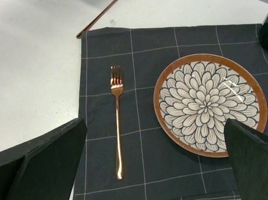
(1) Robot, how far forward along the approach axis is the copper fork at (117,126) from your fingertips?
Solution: 14.2 cm.
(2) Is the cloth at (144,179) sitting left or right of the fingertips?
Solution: Left.
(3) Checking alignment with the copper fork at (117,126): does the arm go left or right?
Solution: Left.
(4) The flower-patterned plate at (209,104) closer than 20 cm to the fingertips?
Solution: No.
